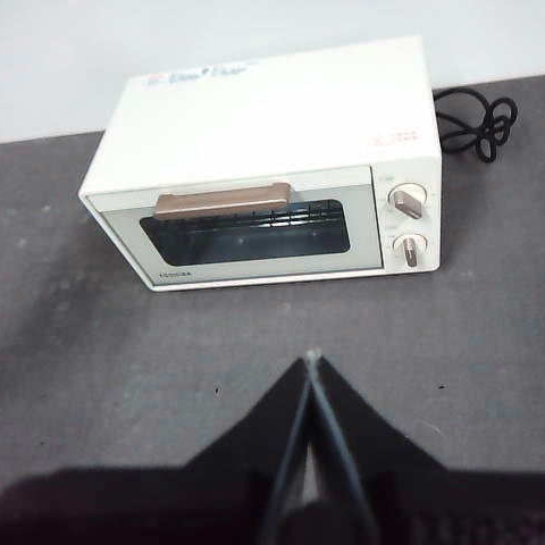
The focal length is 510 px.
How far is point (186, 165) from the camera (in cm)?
50.4
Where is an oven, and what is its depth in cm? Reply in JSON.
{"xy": [270, 126], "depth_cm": 52.0}
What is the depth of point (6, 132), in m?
0.95
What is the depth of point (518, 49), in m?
0.79
